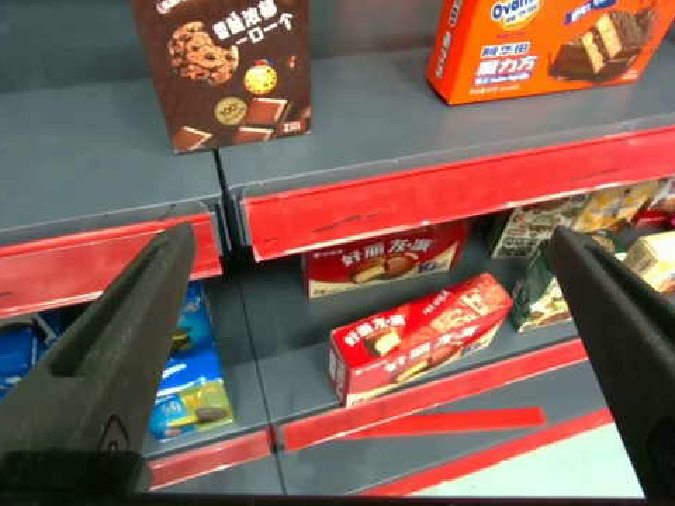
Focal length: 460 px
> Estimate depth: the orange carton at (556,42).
It's 30.6cm away.
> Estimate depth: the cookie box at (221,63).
It's 23.8cm away.
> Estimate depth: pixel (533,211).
It's 67.2cm away.
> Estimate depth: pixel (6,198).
It's 25.2cm away.
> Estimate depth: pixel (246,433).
It's 56.8cm away.
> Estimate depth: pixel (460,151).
It's 28.9cm away.
